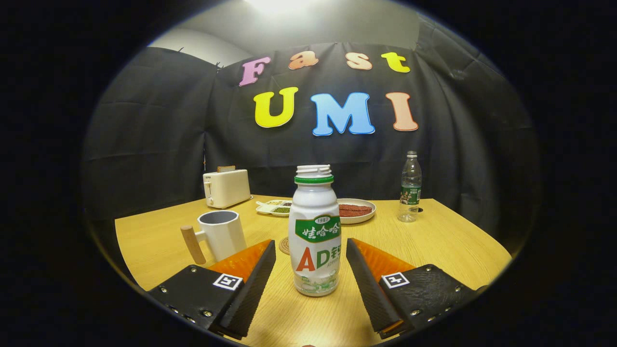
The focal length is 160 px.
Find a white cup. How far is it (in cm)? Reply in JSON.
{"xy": [221, 233], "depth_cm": 20.6}
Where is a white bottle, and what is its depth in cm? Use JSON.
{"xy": [314, 211], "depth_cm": 14.1}
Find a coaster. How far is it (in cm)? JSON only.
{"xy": [283, 245], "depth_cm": 30.4}
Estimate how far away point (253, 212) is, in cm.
53.6
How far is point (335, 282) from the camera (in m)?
0.16
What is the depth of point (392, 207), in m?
0.53
